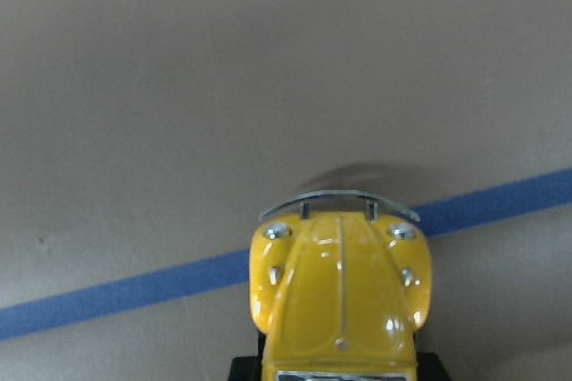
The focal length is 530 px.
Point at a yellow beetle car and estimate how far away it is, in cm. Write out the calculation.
Position in the image: (340, 272)
Endpoints: (259, 330), (416, 330)
Span in pixels = 416 - 259 = 157 px
Real span ≈ 4.0 cm
Depth = focal length × real span / span in pixels = 530 × 4.0 / 157 = 13.5 cm
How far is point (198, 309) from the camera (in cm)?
16.8
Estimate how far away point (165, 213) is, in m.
0.17
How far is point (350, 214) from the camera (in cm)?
13.8
